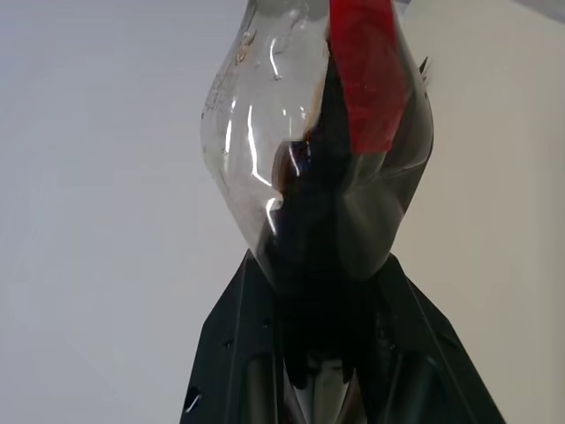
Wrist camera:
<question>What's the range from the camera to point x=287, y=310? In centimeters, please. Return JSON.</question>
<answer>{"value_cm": 6.8}</answer>
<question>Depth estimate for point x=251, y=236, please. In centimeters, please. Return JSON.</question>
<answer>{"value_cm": 6.6}</answer>
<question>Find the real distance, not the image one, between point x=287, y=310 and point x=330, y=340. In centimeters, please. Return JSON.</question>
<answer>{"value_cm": 1.1}</answer>
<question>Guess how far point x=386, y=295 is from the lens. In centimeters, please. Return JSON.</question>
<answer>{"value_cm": 6.7}</answer>
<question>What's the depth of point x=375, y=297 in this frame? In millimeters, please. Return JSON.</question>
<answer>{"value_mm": 68}</answer>
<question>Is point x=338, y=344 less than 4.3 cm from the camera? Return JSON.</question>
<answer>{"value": false}</answer>
